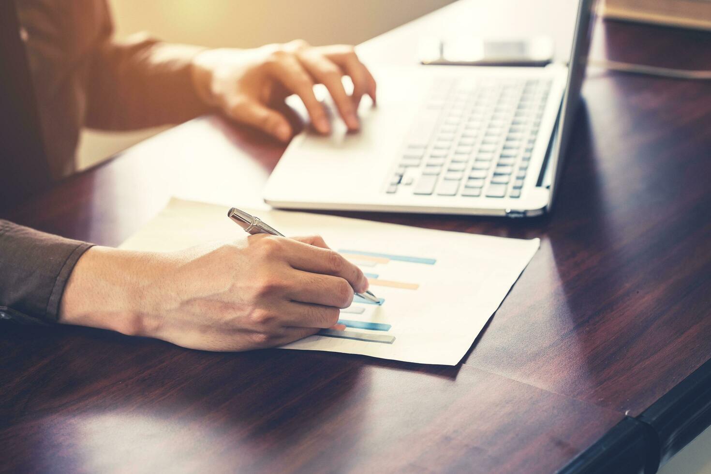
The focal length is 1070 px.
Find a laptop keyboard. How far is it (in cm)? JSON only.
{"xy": [473, 139], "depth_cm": 96.7}
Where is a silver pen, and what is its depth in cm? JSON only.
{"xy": [266, 229], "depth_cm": 77.4}
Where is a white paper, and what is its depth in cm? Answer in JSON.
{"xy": [405, 310], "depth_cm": 78.4}
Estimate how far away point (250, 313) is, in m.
0.742
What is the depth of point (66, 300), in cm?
78.9
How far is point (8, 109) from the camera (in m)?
1.263
